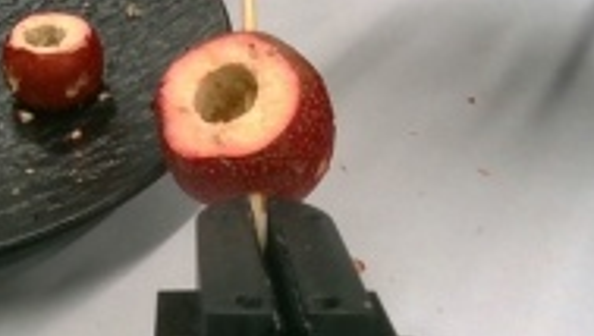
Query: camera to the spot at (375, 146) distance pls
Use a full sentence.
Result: The distance from the camera to the spot at (375, 146) is 24 cm.
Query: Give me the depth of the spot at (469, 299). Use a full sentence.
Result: The camera is separated from the spot at (469, 299) by 20 cm.
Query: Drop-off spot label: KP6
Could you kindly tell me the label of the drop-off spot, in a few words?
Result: KP6
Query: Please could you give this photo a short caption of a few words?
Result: Gripper holding a cored red fruit on a skewer
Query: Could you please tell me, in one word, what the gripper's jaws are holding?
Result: Skewer
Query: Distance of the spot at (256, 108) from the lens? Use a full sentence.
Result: The depth at the spot at (256, 108) is 9 cm.
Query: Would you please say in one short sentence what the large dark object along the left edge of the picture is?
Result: It is a round black plate with crumbs on it.
